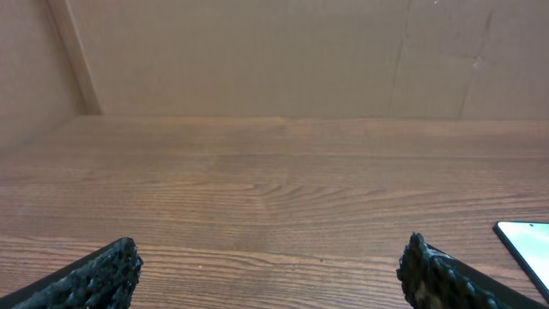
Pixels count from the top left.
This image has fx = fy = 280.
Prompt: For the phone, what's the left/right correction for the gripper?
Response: right 273 millimetres

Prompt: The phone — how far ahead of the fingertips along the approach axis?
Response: approximately 163 millimetres

